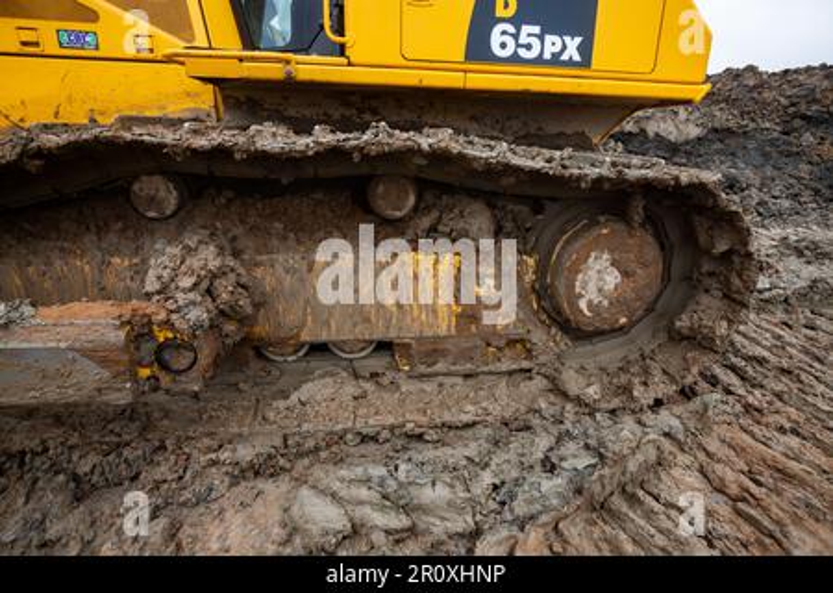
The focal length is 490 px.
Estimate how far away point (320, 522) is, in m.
1.771
